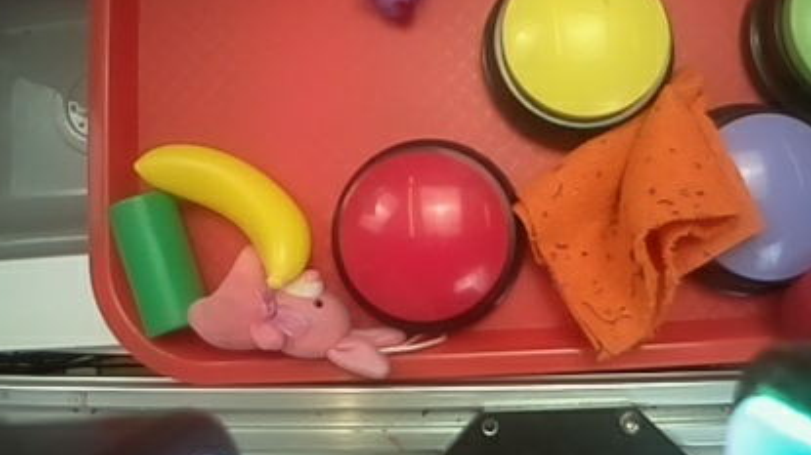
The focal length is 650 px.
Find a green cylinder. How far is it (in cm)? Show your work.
Position in the image: (157, 262)
Endpoints: (137, 195), (180, 329)
Apparent span = sqrt((180 - 137)^2 + (329 - 195)^2) = 141 px
Actual span ≈ 6.1 cm
Depth = focal length * actual span / apparent span = 650 * 6.1 / 141 = 28.1 cm
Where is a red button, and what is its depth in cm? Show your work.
Position in the image: (426, 235)
Endpoints: (426, 143), (426, 327)
Apparent span = 327 - 143 = 184 px
Actual span ≈ 7.8 cm
Depth = focal length * actual span / apparent span = 650 * 7.8 / 184 = 27.6 cm
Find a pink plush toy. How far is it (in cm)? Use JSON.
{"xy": [290, 315], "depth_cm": 26.9}
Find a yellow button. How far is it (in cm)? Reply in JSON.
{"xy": [583, 41], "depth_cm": 26.9}
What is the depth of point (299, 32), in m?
0.303
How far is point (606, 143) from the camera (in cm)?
27.6
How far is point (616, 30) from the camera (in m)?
0.269
